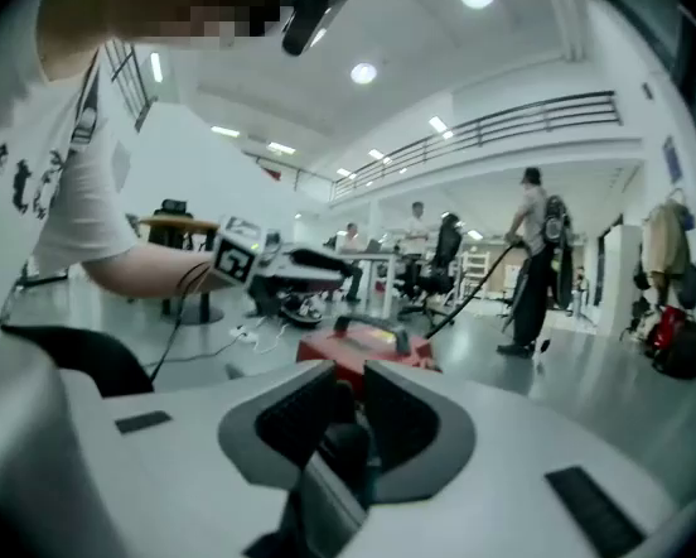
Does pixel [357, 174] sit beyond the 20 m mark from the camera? nope
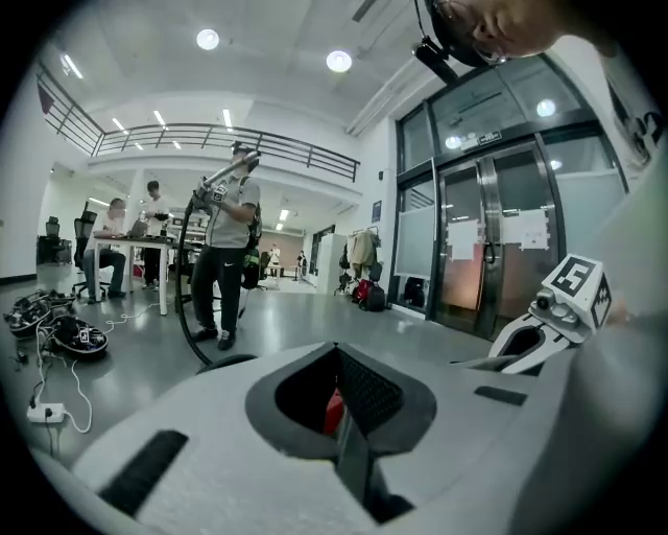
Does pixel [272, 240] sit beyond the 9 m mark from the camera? nope
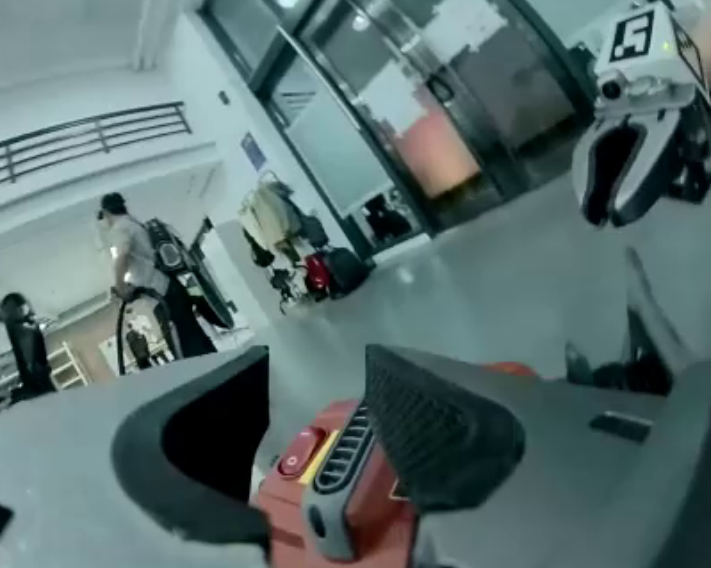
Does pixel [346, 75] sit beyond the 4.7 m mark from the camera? nope
